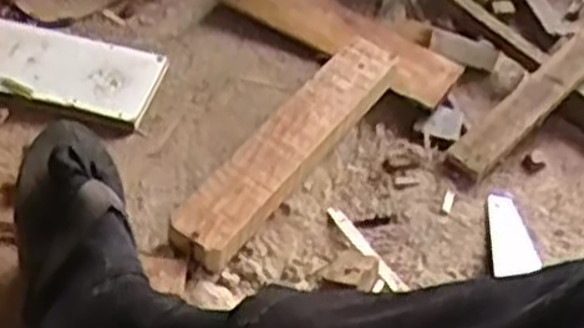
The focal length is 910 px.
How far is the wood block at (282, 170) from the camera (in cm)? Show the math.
Opposite edges: (378, 46), (185, 254)
Actual size ~ 30.7 cm
Apparent size = sqrt((378 - 185)**2 + (254 - 46)**2) = 284 px
Distance = focal length * actual size / apparent size = 910 * 30.7 / 284 = 98.4 cm
